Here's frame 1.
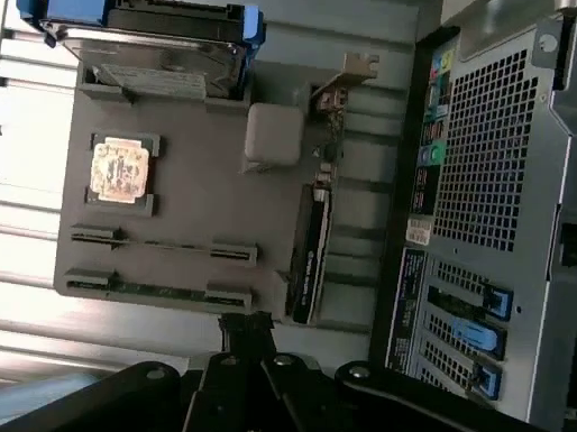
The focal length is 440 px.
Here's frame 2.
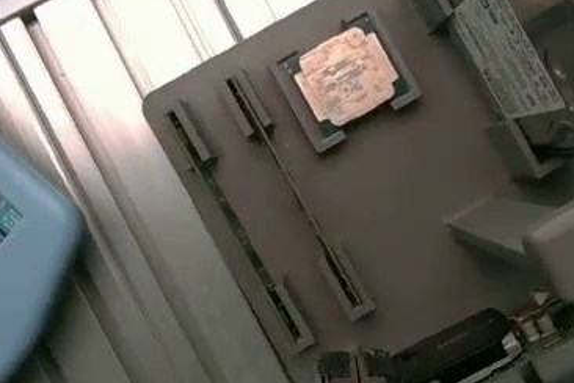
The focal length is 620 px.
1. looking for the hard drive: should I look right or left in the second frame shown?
right
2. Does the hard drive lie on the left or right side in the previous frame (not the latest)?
left
